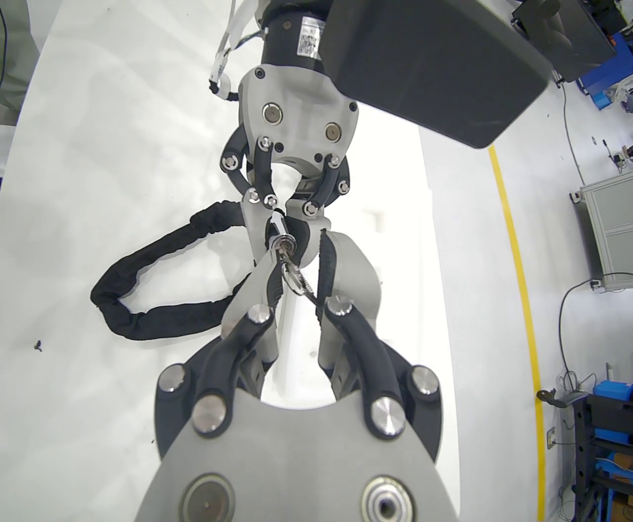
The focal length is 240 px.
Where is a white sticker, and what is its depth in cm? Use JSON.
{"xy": [308, 45], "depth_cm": 12.5}
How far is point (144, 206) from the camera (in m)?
0.280
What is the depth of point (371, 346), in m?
0.074
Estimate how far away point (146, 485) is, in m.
0.236
